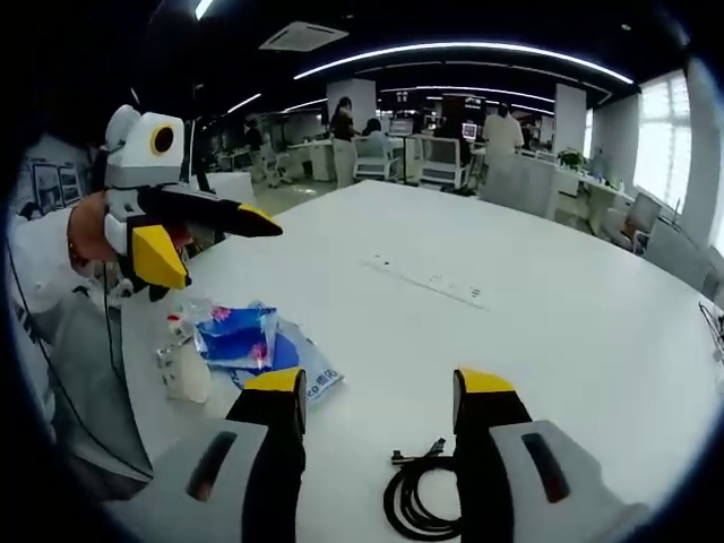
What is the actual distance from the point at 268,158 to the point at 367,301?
538.2 cm

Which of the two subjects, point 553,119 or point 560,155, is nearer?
point 560,155

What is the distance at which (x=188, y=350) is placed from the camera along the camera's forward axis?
304 millimetres

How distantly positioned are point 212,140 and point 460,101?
5.094 metres

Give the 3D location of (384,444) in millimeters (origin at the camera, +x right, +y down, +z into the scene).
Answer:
(11, 199, 211)

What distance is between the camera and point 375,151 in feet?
9.333

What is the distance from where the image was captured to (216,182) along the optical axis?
1.678m

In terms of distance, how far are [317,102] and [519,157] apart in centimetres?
553.5

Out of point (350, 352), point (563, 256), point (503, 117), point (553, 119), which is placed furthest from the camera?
point (553, 119)

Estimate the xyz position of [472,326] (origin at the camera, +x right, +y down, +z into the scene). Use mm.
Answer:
(157, 99, 353)

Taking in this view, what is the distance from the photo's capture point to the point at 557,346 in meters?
0.289

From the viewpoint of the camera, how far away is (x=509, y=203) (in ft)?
4.287

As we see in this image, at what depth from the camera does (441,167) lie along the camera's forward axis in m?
2.380

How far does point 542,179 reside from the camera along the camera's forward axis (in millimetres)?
1119

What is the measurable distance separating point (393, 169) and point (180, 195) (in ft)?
10.816

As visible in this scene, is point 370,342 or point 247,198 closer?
point 370,342

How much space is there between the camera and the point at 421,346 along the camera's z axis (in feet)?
1.078
